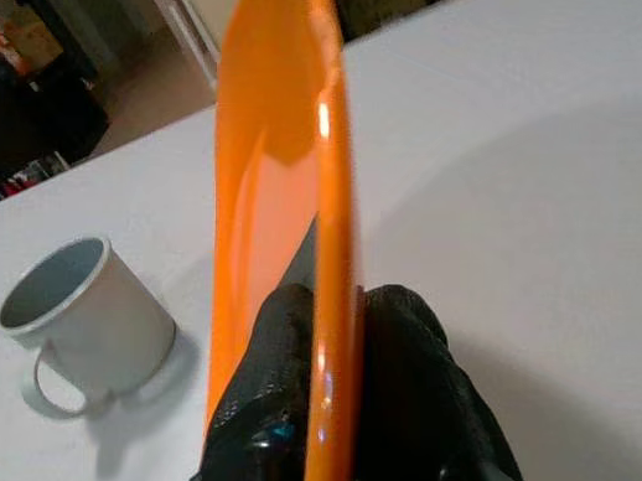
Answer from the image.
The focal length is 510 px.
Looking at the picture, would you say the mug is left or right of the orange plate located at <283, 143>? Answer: Left.
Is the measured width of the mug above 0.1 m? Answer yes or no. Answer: No.
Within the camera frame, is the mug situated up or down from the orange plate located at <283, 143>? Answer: Down.
